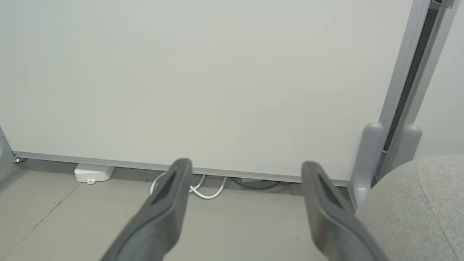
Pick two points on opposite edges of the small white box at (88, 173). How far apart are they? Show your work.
True size ≈ 9.7 cm
Edges: (74, 172), (110, 176)
Size in the image = √((110 - 74)² + (176 - 172)²) = 36 px
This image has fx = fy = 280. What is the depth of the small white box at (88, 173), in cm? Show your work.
Distance from the camera = focal length · true size / size in the image = 280 · 9.7 / 36 = 75.4 cm
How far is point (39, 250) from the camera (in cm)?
58.9
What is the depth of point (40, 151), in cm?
75.7
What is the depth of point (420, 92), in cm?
55.0
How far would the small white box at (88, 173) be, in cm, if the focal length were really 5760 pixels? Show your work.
Distance from the camera = focal length · true size / size in the image = 5760 · 9.7 / 36 = 1552.0 cm
